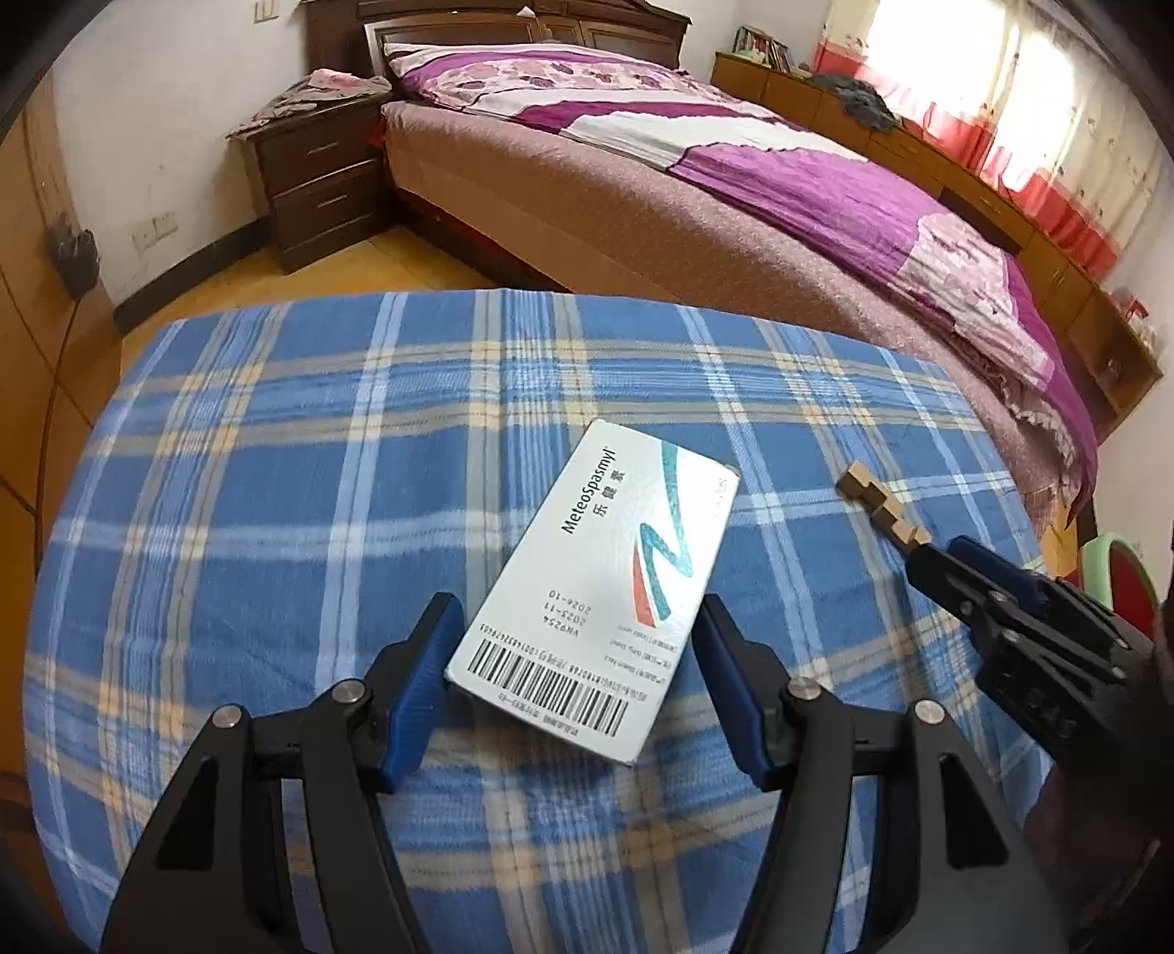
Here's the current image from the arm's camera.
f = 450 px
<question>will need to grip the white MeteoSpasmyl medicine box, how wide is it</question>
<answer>4.7 cm.</answer>
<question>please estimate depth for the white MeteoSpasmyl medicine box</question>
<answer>10.0 cm.</answer>
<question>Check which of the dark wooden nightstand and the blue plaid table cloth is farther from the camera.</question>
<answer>The dark wooden nightstand.</answer>
